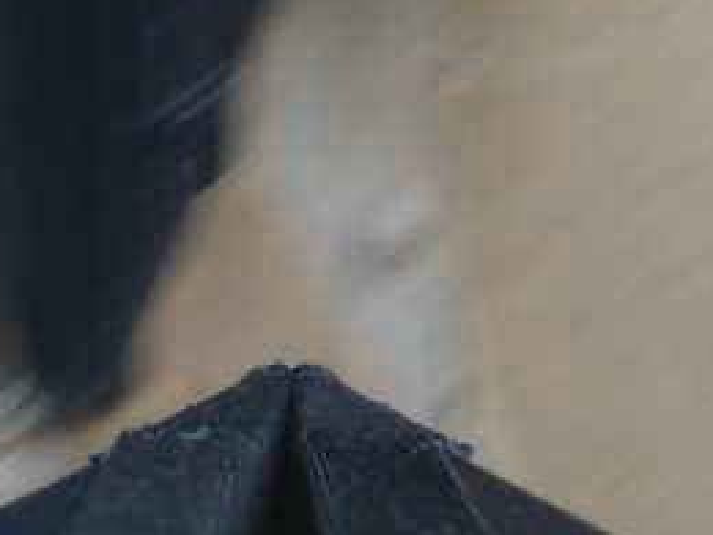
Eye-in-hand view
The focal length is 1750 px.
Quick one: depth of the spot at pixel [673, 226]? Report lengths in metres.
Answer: Depth: 0.179 metres.
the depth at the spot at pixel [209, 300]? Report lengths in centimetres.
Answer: It's 18.1 centimetres away.
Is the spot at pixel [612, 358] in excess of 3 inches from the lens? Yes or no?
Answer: yes
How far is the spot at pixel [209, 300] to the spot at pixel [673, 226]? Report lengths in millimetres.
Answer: That's roughly 48 millimetres.
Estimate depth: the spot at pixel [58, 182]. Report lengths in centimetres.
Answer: Roughly 13.9 centimetres.
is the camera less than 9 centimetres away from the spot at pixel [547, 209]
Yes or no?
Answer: no
